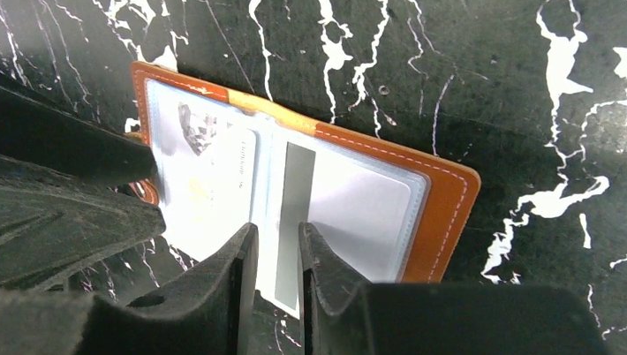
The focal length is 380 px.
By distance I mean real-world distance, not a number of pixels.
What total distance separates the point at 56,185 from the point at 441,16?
122 millimetres

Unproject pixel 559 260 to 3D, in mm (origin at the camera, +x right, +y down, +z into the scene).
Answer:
(76, 26, 120)

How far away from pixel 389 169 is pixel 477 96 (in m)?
0.035

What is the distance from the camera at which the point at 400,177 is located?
13.0 centimetres

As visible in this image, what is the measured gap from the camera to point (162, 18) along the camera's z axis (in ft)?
0.539

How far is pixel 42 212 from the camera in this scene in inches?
4.37

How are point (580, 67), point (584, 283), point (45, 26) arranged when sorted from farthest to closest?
point (45, 26), point (584, 283), point (580, 67)

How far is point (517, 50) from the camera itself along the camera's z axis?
10.4 centimetres

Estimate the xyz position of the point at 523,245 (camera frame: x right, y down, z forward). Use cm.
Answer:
(6.7, 2.2, 12.4)

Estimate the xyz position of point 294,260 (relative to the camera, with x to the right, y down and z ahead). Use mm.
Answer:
(-9, 37, 169)

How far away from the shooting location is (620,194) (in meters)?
0.105

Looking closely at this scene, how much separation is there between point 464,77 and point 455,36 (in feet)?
0.039

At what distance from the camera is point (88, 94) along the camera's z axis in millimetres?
218

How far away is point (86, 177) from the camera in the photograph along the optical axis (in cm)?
15.9

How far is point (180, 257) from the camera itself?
0.237 meters

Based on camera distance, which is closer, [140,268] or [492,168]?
[492,168]

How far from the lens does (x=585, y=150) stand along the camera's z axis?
0.105 metres

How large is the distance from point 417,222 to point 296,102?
6.2 cm

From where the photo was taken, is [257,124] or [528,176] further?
[257,124]

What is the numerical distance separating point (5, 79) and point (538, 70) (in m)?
0.177

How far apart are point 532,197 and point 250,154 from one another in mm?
101

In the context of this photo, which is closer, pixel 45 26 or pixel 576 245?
pixel 576 245

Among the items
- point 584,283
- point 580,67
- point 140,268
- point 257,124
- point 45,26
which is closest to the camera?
point 580,67
